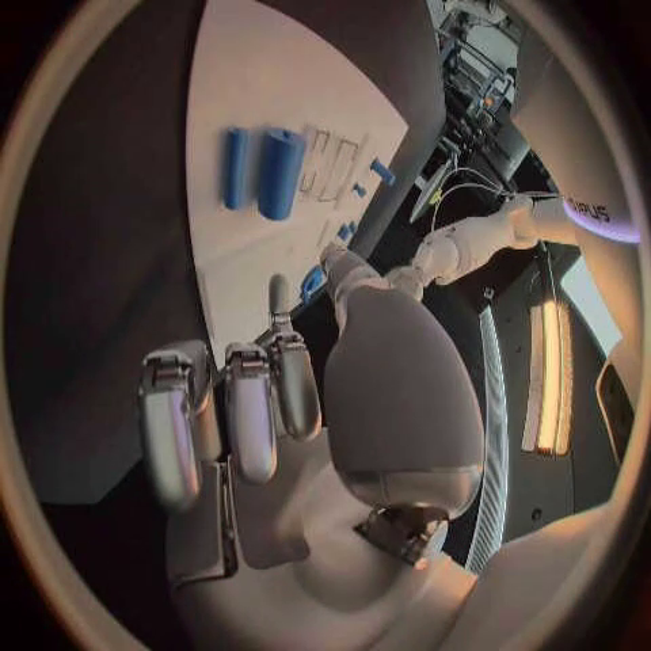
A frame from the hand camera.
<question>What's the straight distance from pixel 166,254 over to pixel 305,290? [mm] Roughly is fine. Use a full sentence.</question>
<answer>The straight-line distance between pixel 166,254 and pixel 305,290 is 303 mm.</answer>
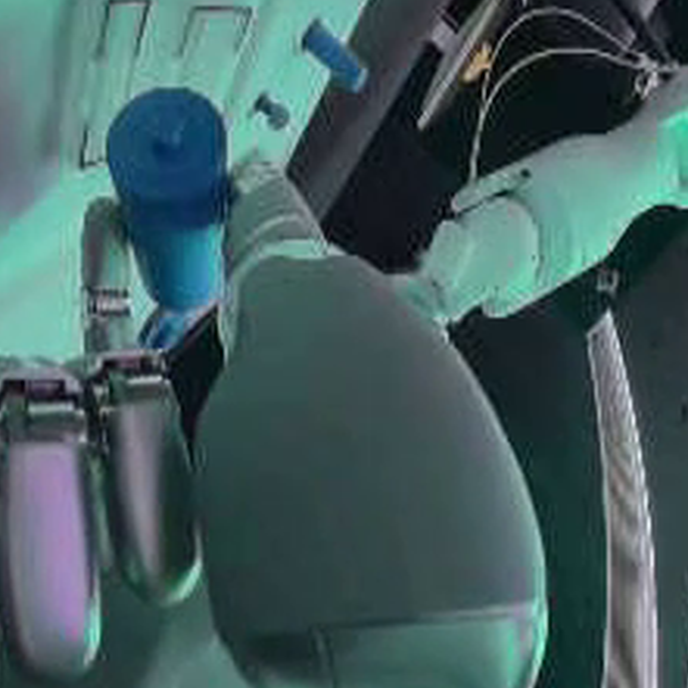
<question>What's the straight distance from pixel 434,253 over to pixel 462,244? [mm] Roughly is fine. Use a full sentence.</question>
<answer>The straight-line distance between pixel 434,253 and pixel 462,244 is 28 mm.</answer>
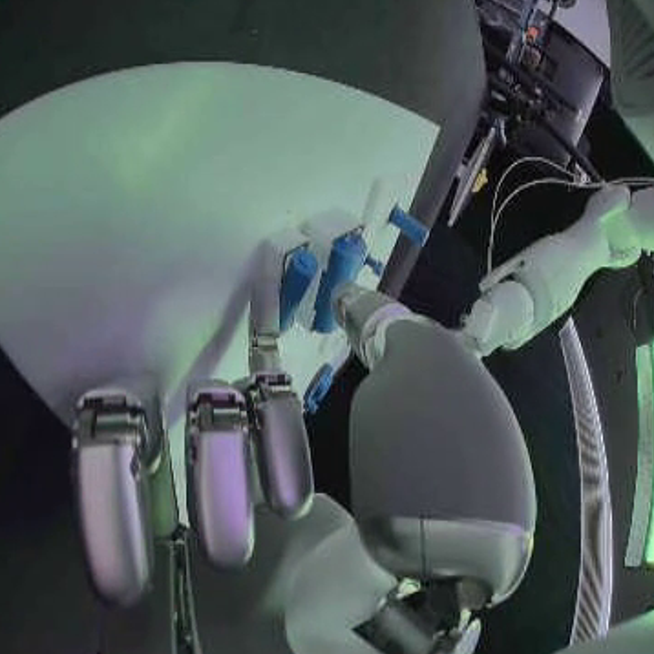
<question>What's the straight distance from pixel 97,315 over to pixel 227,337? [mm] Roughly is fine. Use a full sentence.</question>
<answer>The straight-line distance between pixel 97,315 and pixel 227,337 is 75 mm.</answer>
